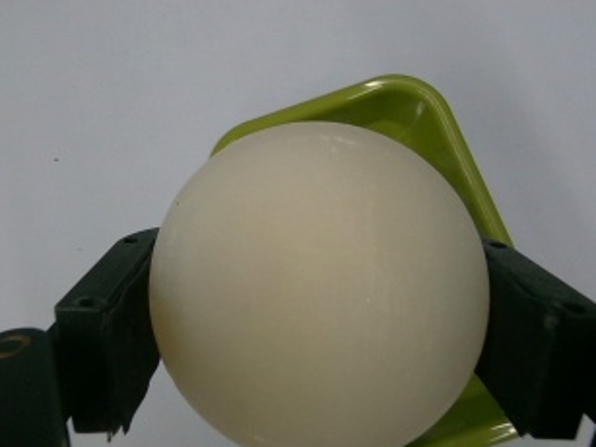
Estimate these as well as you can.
Which is farther from the spot the photo was taken from, the green dish at [420, 121] or the spot at pixel [478, 18]? Answer in a sentence. Answer: The spot at pixel [478, 18] is further.
Camera distance of the spot at pixel [220, 203]? Give it in inches. No need to be exact. Answer in a sentence. Answer: It's about 3 inches away.
Which is nearer to the camera, would you say: the spot at pixel [298, 129] or the spot at pixel [12, 241]? Answer in a sentence. Answer: Pretty sure it's the spot at pixel [298, 129].
Of the spot at pixel [375, 430] and the spot at pixel [35, 263], which has the smaller depth? Answer in a sentence. Answer: The spot at pixel [375, 430] is closer to the camera.
